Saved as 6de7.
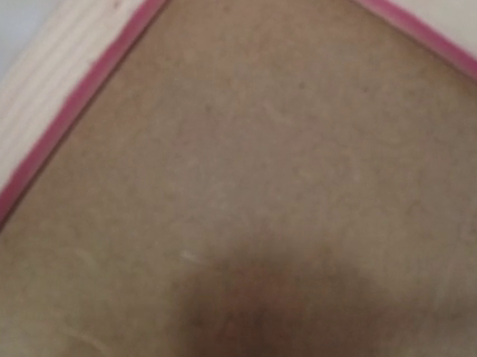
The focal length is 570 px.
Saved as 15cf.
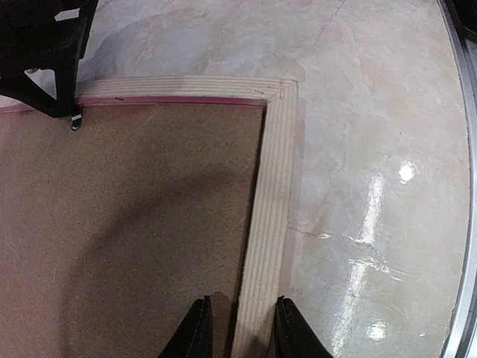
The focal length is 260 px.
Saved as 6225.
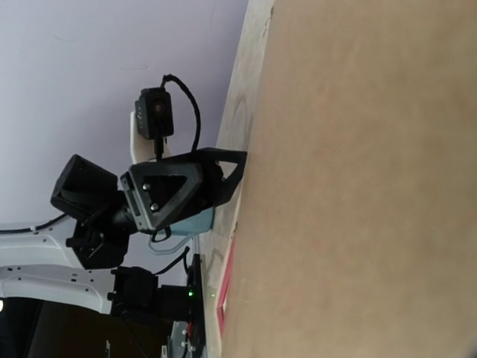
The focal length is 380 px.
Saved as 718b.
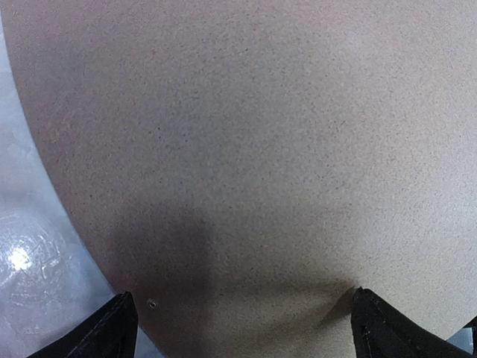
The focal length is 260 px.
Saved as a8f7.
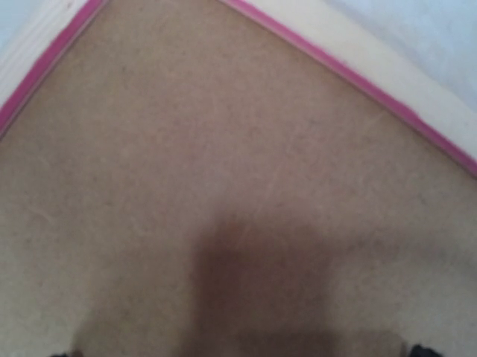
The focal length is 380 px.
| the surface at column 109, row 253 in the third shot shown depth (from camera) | 47.0 centimetres. |
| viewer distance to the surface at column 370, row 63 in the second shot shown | 14.3 centimetres. |
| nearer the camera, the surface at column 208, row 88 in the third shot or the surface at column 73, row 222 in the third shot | The surface at column 73, row 222 in the third shot. |
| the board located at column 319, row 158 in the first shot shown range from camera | 10.6 centimetres. |
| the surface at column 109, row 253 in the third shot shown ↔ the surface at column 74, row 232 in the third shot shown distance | 5.4 centimetres. |
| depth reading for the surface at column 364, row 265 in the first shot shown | 10.3 centimetres. |
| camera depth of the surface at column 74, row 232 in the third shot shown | 47.2 centimetres. |
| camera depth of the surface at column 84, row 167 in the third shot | 41.5 centimetres. |
